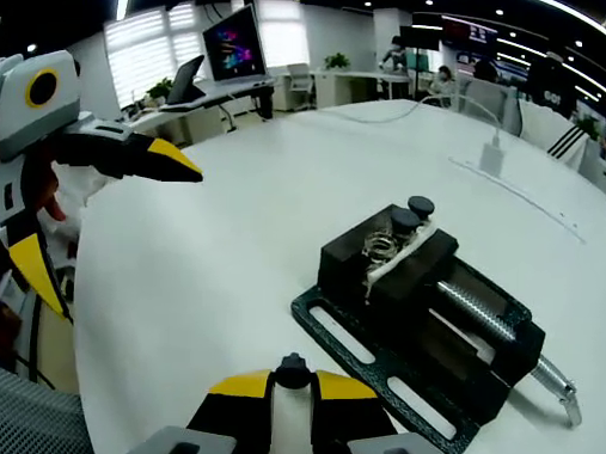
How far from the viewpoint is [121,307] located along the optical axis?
175 mm

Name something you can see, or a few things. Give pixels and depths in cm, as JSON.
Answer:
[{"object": "small dark stopper", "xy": [291, 368], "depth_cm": 11.1}]

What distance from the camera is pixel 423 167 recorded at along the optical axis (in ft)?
1.176

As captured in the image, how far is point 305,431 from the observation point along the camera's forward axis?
10.4 cm

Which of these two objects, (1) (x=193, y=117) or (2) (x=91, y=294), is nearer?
(2) (x=91, y=294)

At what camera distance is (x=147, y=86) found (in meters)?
3.011

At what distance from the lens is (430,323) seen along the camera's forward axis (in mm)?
127

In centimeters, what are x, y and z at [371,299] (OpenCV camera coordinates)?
(3.9, 4.1, 13.8)

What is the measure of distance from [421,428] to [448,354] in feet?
0.147

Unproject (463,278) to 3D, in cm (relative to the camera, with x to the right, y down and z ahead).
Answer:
(10.9, 3.2, 14.4)

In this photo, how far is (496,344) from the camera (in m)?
0.105

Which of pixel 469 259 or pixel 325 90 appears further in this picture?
pixel 325 90

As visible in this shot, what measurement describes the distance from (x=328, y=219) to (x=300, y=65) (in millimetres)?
4263

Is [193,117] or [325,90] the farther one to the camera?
[325,90]

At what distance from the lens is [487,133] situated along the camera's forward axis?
59.9cm

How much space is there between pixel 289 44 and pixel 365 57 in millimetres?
1667

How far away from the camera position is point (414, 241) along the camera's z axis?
0.150 m

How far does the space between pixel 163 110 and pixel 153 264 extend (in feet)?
2.226
